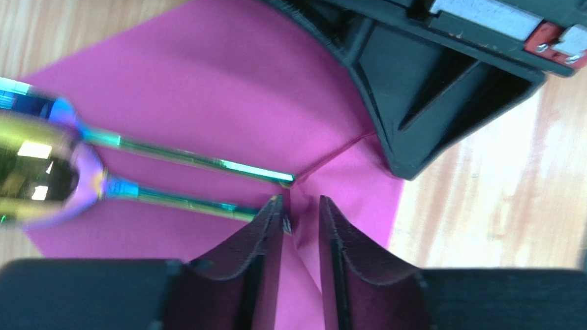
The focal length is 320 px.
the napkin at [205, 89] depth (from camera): 14.8 centimetres
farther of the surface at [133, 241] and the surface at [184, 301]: the surface at [133, 241]
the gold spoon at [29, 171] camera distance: 11.8 centimetres
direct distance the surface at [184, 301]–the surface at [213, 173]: 12.0 centimetres
